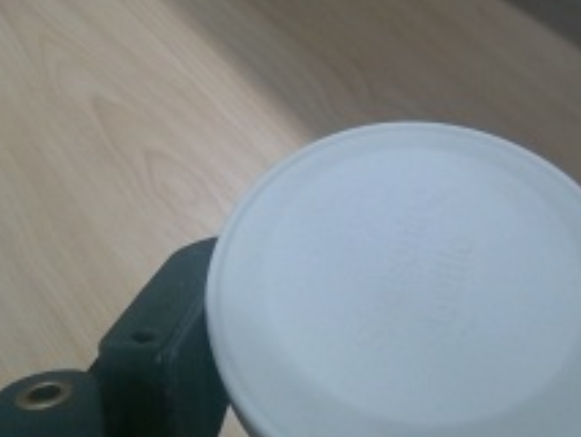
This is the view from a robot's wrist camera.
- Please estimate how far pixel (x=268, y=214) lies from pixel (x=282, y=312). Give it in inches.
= 0.7
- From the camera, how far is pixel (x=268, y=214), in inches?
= 3.7
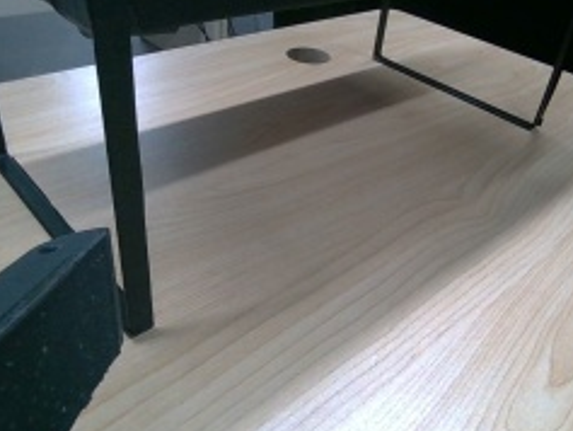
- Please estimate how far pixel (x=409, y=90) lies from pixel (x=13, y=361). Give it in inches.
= 24.3
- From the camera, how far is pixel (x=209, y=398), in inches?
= 10.9
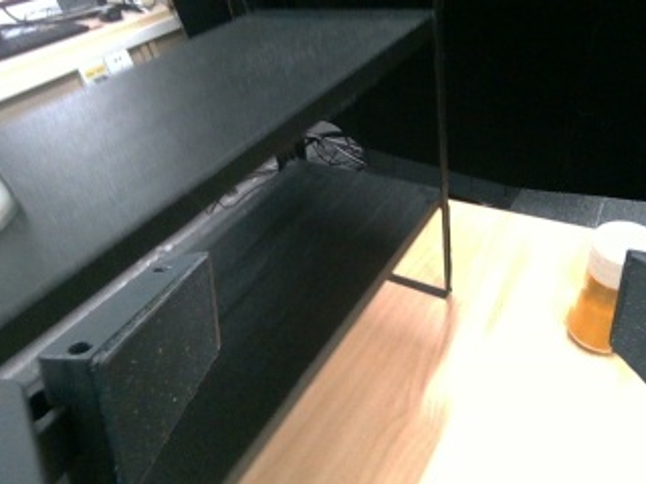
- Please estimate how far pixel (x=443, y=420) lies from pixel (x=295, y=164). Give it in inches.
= 13.6
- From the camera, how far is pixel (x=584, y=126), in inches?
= 32.5
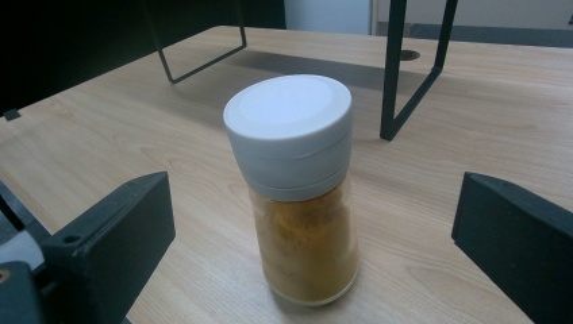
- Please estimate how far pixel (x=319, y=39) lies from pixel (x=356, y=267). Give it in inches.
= 25.0
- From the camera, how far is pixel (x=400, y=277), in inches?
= 9.5
